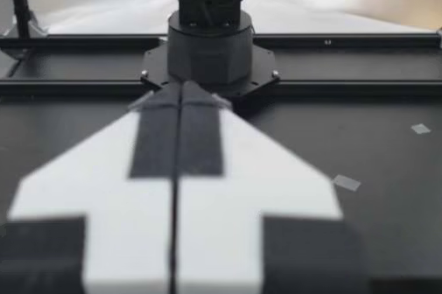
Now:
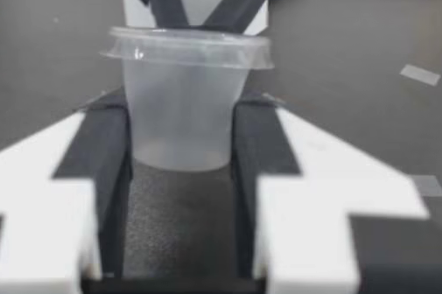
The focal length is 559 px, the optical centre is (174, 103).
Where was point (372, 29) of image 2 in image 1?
[317, 145]
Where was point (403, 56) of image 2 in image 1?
[335, 167]
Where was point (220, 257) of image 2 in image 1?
out of view
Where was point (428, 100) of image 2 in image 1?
[346, 202]
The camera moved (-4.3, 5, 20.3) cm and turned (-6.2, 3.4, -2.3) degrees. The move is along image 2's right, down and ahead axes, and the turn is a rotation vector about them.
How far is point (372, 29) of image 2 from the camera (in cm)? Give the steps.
Same point in image 1: (317, 145)
Lens distortion: small
Without the rotation = (317, 145) rotated by (6.2, -3.4, 2.3) degrees = (281, 89)
Disparity in x = 281 - 372 = -91 px
Pixels from centre = 281 - 174 = 107 px
Depth = (focal length * move right - pixels from centre * move ahead) / disparity = (559 * (-4.3) - 107 * 20.3) / (-91) = (-2403.7 - 2172.1) / (-91) = -4575.8 / (-91) = 50.3 cm
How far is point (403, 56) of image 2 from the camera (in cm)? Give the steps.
Same point in image 1: (335, 167)
Lens distortion: small
Without the rotation = (335, 167) rotated by (6.2, -3.4, 2.3) degrees = (297, 111)
Disparity in x = 297 - 403 = -106 px
Pixels from centre = 297 - 174 = 123 px
Depth = (focal length * move right - pixels from centre * move ahead) / disparity = (559 * (-4.3) - 123 * 20.3) / (-106) = (-2403.7 - 2496.9) / (-106) = -4900.6 / (-106) = 46.2 cm
